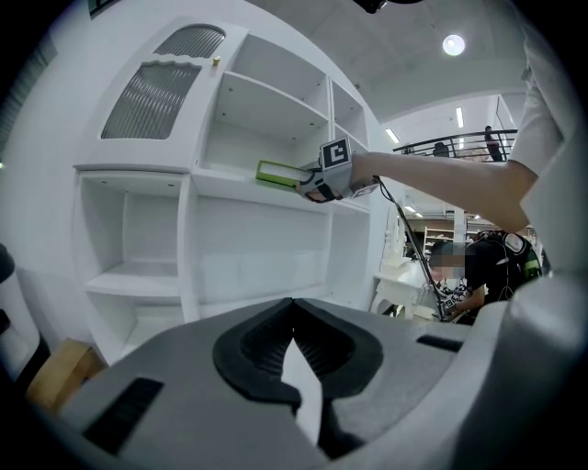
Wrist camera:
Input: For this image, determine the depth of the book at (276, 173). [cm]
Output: 30 cm.
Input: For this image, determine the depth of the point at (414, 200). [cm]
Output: 378 cm.
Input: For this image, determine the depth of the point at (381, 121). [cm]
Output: 326 cm.
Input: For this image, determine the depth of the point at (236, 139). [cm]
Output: 48 cm.
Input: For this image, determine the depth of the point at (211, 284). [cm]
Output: 49 cm.
